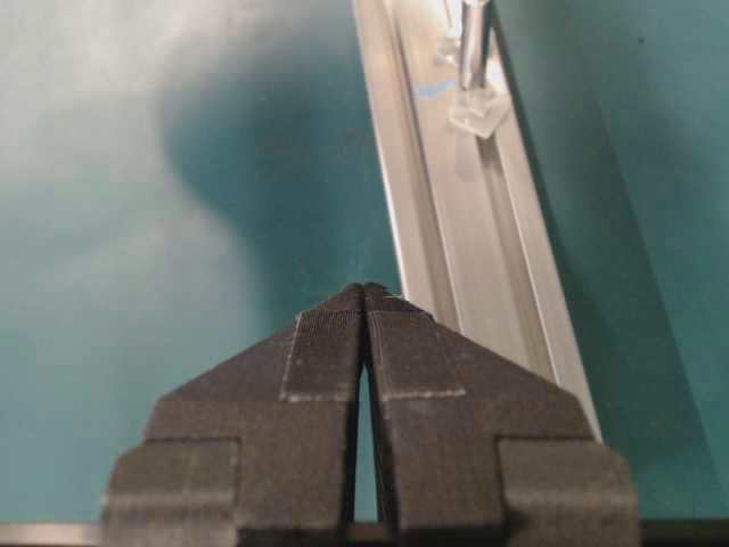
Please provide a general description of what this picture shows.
A dark gripper is positioned above a teal surface, beside a long silver metal rail that has a shiny rod and a translucent piece near its far end.

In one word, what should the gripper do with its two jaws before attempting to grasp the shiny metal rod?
Open

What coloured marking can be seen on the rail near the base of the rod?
There is a faint blue mark on the rail.

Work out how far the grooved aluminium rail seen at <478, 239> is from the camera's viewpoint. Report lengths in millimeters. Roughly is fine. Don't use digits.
Two hundred ninety-six millimetres.

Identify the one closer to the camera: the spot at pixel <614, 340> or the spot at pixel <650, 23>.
The spot at pixel <614, 340>.

